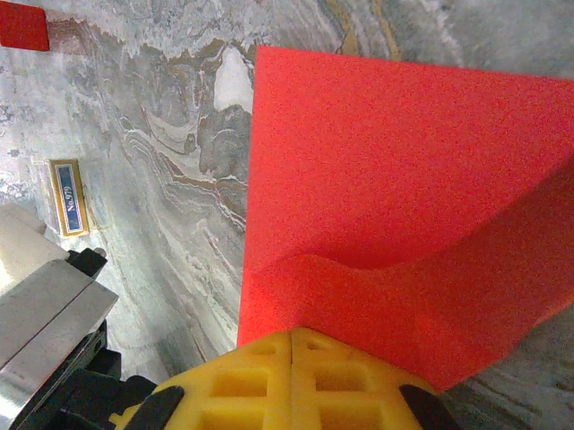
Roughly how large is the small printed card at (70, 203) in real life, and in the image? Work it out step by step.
True span ≈ 5.9 cm
Edge pixels: (62, 159), (76, 236)
Span in pixels = sqrt((76 - 62)^2 + (236 - 159)^2) = 78 px
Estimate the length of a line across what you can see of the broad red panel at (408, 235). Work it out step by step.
True span ≈ 5.7 cm
Edge pixels: (396, 365), (426, 65)
Span in pixels = sqrt((426 - 396)^2 + (365 - 65)^2) = 301 px
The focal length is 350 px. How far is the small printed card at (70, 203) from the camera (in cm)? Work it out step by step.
Depth = focal length * true span / span in pixels = 350 * 5.9 / 78 = 26.5 cm
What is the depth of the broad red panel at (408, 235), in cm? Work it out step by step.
Depth = focal length * true span / span in pixels = 350 * 5.7 / 301 = 6.6 cm
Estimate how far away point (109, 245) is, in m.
0.235
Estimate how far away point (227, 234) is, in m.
0.116
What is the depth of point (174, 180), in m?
0.140
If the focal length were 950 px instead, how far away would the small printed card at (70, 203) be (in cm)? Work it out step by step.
Depth = focal length * true span / span in pixels = 950 * 5.9 / 78 = 71.9 cm
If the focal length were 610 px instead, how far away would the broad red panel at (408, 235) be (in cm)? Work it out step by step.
Depth = focal length * true span / span in pixels = 610 * 5.7 / 301 = 11.6 cm
